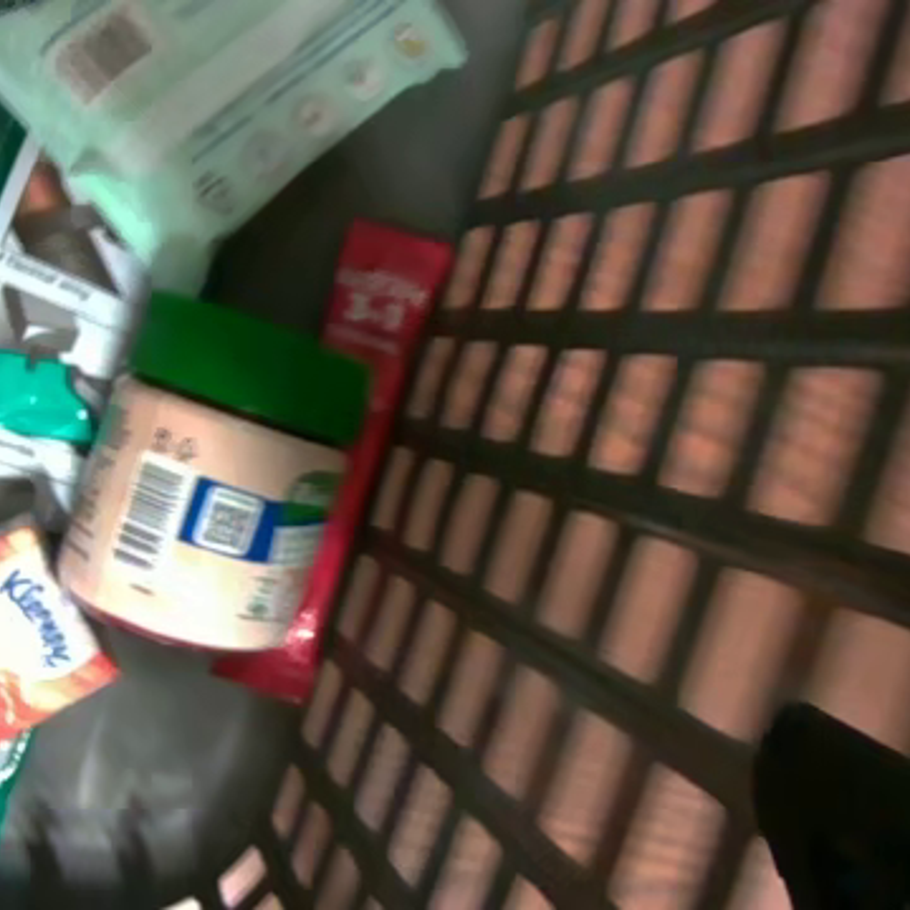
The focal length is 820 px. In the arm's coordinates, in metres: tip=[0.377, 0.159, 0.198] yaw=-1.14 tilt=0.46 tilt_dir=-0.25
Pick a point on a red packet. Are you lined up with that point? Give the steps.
Red packet: pixel (395, 264)
Spot straight below the gripper: (217, 544)
Error right in the image ≈ 0.065 m
Error up in the image ≈ 0.077 m
Image right, in the arm's axes = (cos(yaw), sin(yaw)) = (cos(-1.14), sin(-1.14)) = (0.418, -0.909)
Image up, in the arm's axes = (-sin(yaw), cos(yaw)) = (0.909, 0.418)
Move = error right × image right + error up × image up = 0.065 × (0.418, -0.909) + 0.077 × (0.909, 0.418) = (0.097, -0.027) m
Goal = tip + move = (0.377, 0.159) + (0.097, -0.027) = (0.474, 0.132) m
Distance to move = √(0.097² + (-0.027)²) = 0.101 m
Lined up (within 0.02 m)? 0.101 ≥ 0.02, so no
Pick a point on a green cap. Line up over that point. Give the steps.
Green cap: pixel (216, 355)
Spot straight below the gripper: (217, 544)
Error right in the image ≈ 0.000 m
Error up in the image ≈ 0.046 m
Image right, in the arm's axes = (cos(yaw), sin(yaw)) = (cos(-1.14), sin(-1.14)) = (0.418, -0.909)
Image up, in the arm's axes = (-sin(yaw), cos(yaw)) = (0.909, 0.418)
Move = error right × image right + error up × image up = 0.000 × (0.418, -0.909) + 0.046 × (0.909, 0.418) = (0.042, 0.019) m
Goal = tip + move = (0.377, 0.159) + (0.042, 0.019) = (0.419, 0.178) m
Distance to move = √(0.042² + 0.019²) = 0.046 m
Lined up before the move (within 0.02 m)? 0.046 ≥ 0.02, so no
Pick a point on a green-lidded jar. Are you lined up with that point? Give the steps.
Green-lidded jar: pixel (233, 425)
Spot straight below the gripper: (217, 544)
Error right in the image ≈ 0.004 m
Error up in the image ≈ 0.029 m
Image right, in the arm's axes = (cos(yaw), sin(yaw)) = (cos(-1.14), sin(-1.14)) = (0.418, -0.909)
Image up, in the arm's axes = (-sin(yaw), cos(yaw)) = (0.909, 0.418)
Move = error right × image right + error up × image up = 0.004 × (0.418, -0.909) + 0.029 × (0.909, 0.418) = (0.028, 0.008) m
Goal = tip + move = (0.377, 0.159) + (0.028, 0.008) = (0.405, 0.167) m
Distance to move = √(0.028² + 0.008²) = 0.029 m
Lined up (within 0.02 m)? 0.029 ≥ 0.02, so no
